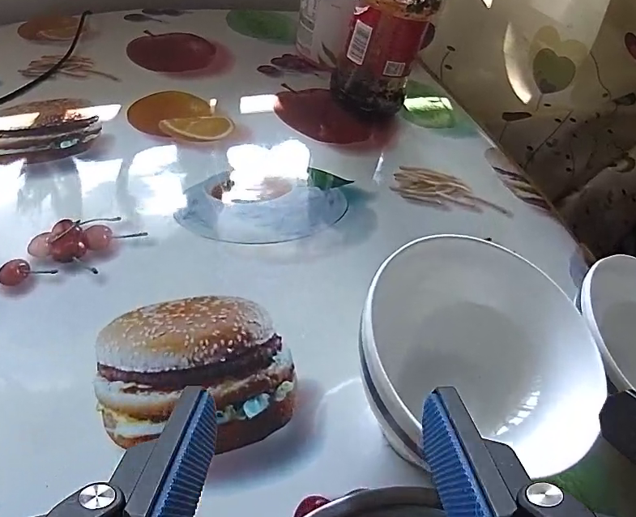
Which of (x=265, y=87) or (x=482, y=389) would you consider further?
(x=265, y=87)

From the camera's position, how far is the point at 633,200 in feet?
1.67

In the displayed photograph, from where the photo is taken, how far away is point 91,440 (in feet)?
0.61

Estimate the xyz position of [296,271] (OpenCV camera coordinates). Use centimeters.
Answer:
(-1.2, 0.7, 27.4)

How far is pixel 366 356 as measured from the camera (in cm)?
16.7

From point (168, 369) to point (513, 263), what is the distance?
0.17 m

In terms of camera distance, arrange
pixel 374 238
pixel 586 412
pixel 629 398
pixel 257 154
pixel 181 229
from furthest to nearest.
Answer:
pixel 257 154, pixel 374 238, pixel 181 229, pixel 586 412, pixel 629 398

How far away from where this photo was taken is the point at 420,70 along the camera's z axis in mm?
501

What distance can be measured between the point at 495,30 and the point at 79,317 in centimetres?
50.0

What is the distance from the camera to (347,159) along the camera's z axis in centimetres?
35.5

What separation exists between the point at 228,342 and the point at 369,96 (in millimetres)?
243

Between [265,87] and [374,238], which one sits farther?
[265,87]

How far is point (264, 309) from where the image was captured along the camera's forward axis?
0.25 meters

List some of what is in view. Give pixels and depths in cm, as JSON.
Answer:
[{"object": "bench", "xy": [11, 368], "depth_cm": 19.5}, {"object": "white tub", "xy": [326, 4], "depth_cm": 39.2}]

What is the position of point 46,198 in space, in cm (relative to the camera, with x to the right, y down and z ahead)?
(-16.2, -3.7, 26.5)

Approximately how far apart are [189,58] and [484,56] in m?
0.32

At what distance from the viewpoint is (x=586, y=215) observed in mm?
534

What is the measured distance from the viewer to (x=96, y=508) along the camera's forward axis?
0.07 metres
